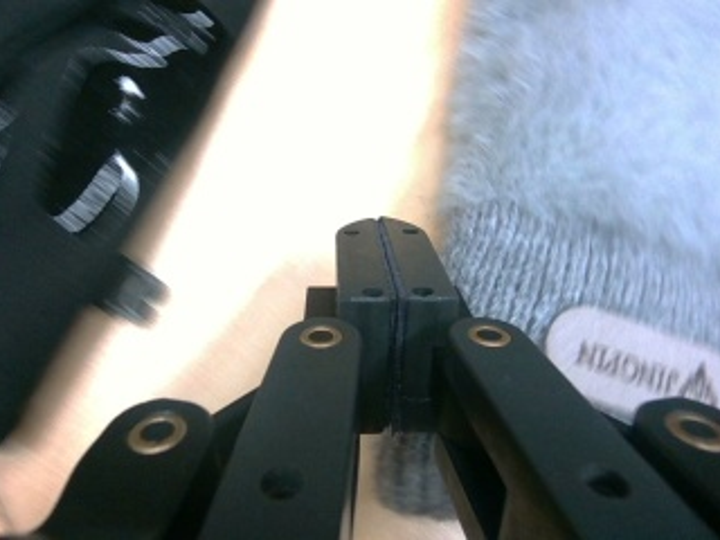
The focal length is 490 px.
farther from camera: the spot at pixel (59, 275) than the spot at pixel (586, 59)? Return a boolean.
False
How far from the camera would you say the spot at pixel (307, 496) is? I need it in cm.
About 4.8 centimetres.
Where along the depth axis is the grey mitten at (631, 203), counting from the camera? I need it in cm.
About 12.7 centimetres.
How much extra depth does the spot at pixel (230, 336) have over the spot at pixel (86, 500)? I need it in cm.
About 6.7 centimetres.
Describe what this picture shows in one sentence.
Your closed black gripper is above a light wood-coloured surface, with a fuzzy grey-blue knitted item bearing a pale label on the right and a blurry black object with shiny highlights on the left.
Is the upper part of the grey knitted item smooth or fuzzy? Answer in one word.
Fuzzy
